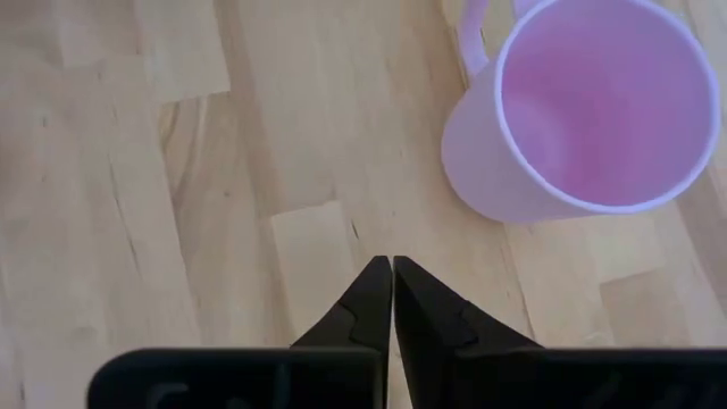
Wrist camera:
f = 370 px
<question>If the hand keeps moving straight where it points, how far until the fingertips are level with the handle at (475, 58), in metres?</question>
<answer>~0.14 m.</answer>
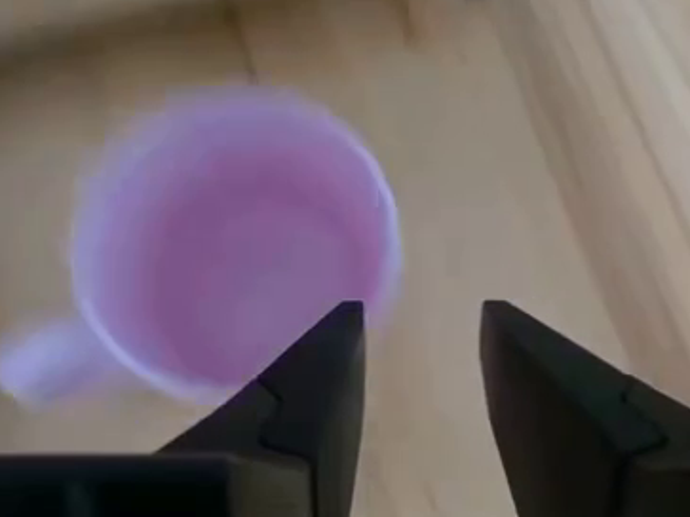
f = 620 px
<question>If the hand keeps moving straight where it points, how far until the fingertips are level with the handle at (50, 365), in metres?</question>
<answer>~0.04 m.</answer>
